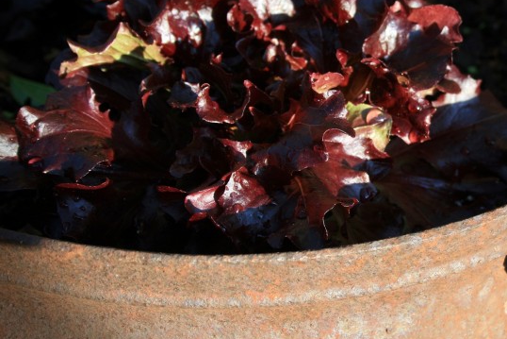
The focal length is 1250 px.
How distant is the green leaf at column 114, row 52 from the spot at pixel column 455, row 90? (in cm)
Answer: 20.7 centimeters
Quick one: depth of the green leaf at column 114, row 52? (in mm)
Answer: 751 millimeters
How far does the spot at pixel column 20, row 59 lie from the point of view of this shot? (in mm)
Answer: 927 millimeters
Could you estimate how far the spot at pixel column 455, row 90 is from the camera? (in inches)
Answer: 30.1 inches
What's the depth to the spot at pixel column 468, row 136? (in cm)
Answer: 77.0 centimeters
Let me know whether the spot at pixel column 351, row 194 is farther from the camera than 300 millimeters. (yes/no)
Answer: Yes
